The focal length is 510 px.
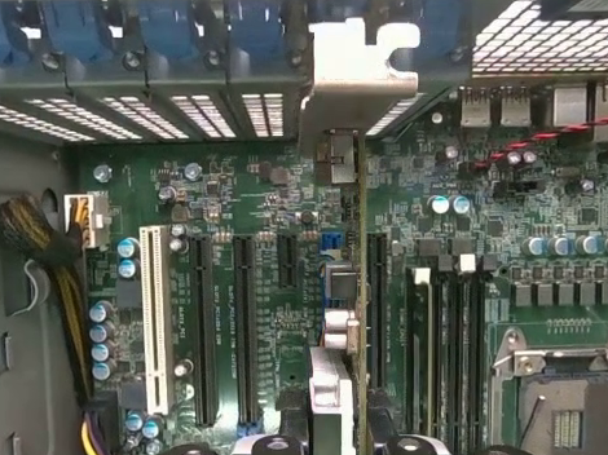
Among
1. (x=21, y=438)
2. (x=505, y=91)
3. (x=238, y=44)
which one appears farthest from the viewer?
(x=505, y=91)

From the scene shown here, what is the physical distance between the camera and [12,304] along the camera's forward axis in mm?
187

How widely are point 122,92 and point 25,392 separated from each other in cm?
13.1

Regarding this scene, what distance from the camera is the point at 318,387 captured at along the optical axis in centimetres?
13.3

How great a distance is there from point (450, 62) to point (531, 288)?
152 mm

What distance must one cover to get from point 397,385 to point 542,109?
0.470ft

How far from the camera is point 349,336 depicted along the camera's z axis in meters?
0.14

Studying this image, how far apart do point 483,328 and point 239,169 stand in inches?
5.41

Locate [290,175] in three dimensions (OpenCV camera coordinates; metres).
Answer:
(-0.006, -0.024, 0.240)

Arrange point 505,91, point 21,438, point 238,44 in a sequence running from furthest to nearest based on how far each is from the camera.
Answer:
1. point 505,91
2. point 21,438
3. point 238,44

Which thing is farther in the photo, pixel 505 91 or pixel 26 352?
pixel 505 91

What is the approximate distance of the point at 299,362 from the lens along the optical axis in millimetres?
243

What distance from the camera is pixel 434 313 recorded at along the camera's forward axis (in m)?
0.24

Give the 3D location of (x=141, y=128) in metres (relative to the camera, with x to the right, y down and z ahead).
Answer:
(-0.063, -0.038, 0.198)

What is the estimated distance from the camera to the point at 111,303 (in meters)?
0.24

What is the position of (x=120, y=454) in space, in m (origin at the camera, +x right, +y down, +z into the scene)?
(-0.086, 0.107, 0.233)

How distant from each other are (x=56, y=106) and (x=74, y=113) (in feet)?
0.04

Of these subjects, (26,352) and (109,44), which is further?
(26,352)

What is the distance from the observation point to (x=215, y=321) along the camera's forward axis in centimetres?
24.1

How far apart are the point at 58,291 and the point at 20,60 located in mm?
123

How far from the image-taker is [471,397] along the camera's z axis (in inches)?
9.58

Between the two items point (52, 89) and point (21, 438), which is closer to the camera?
point (52, 89)

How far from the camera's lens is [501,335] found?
0.24 meters
